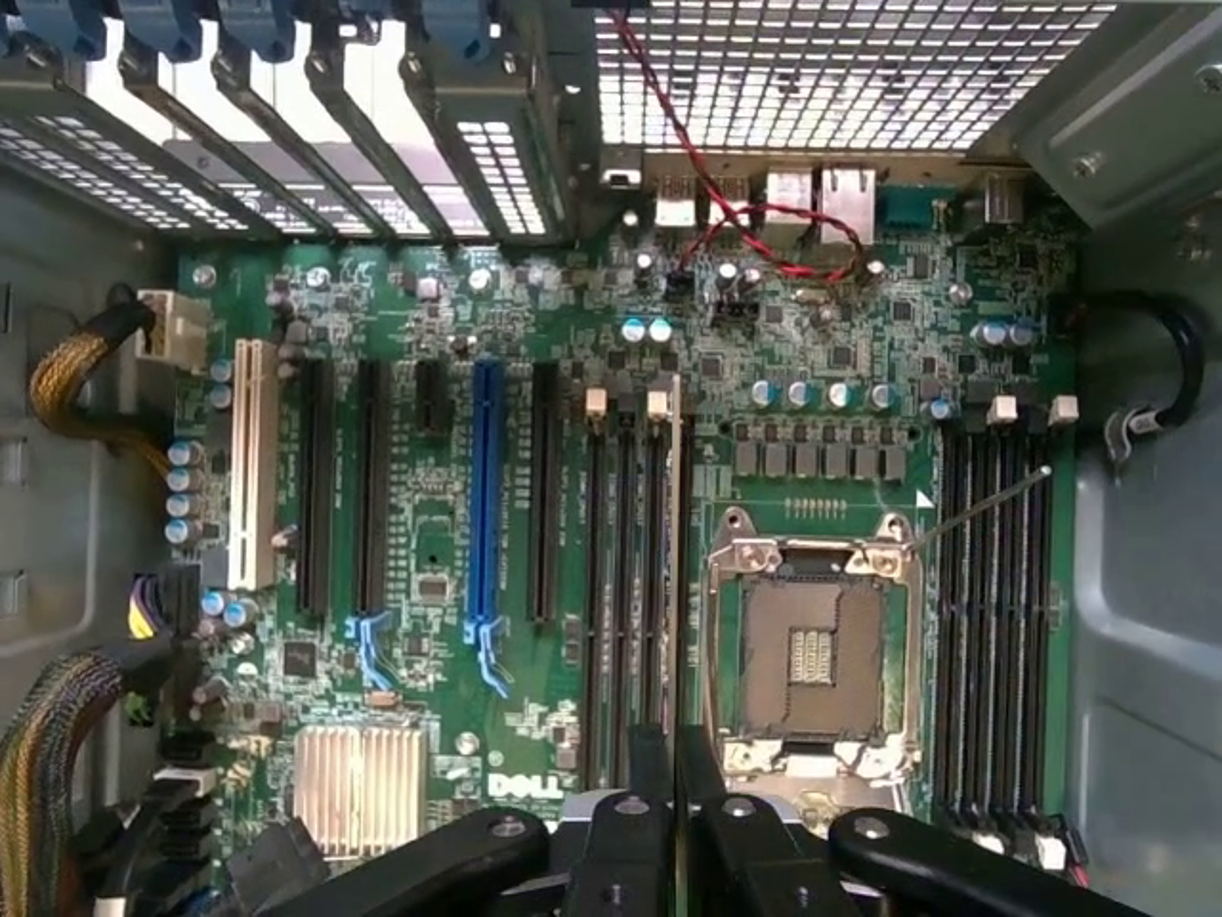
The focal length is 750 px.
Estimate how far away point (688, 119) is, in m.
0.21
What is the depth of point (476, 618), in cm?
25.9
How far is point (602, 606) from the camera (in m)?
0.27
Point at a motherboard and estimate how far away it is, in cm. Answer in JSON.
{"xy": [510, 507], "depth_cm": 26.8}
